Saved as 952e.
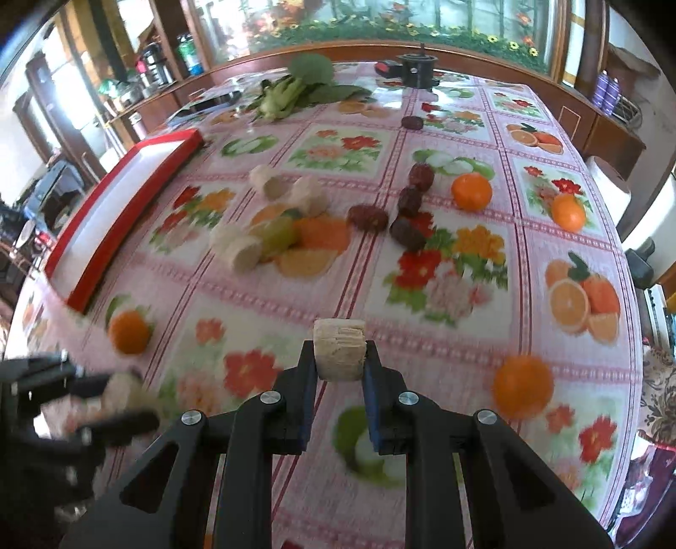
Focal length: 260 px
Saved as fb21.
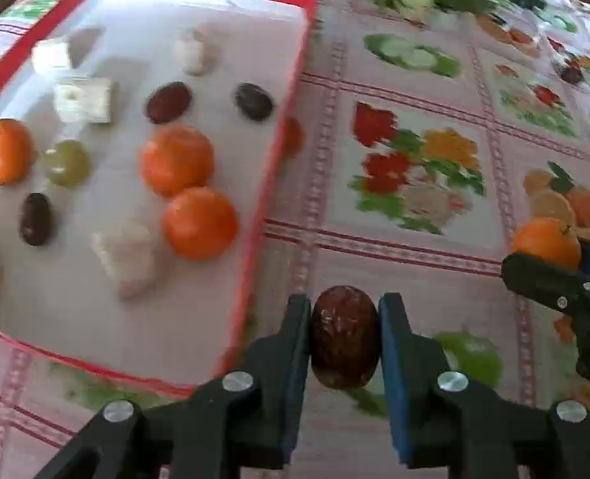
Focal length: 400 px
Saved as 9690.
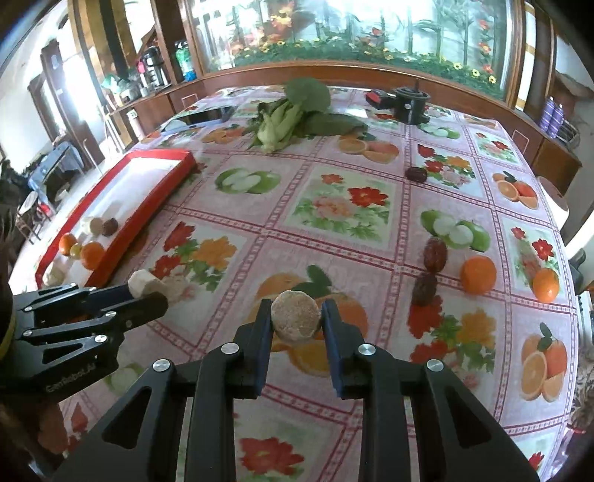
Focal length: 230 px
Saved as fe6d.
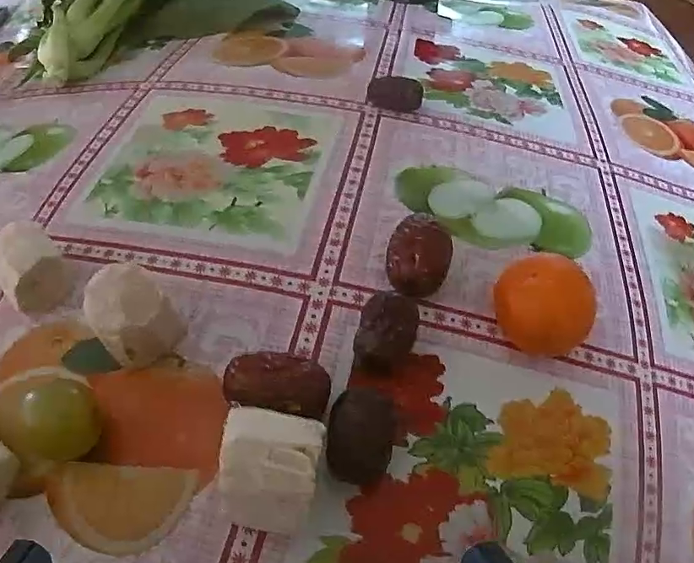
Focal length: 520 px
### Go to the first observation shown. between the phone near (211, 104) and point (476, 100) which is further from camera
the phone near (211, 104)

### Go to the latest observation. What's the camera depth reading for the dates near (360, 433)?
5.1 inches

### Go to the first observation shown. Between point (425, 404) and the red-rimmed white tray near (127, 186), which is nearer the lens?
point (425, 404)

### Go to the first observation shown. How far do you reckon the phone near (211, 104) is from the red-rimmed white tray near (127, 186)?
9.9 inches

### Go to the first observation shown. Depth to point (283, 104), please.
11.5 inches

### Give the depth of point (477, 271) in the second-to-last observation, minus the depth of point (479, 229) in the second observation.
-3.0 inches

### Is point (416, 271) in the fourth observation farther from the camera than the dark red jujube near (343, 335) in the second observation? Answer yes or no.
yes

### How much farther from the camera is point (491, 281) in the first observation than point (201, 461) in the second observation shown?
3.8 inches

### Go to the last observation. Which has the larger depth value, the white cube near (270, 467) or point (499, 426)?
point (499, 426)

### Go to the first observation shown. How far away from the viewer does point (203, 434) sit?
2.4 inches

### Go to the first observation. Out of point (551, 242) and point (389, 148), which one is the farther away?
point (389, 148)

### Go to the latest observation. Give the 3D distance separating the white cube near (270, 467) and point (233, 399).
1.3 inches

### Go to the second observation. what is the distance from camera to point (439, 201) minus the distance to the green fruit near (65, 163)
1.8 inches

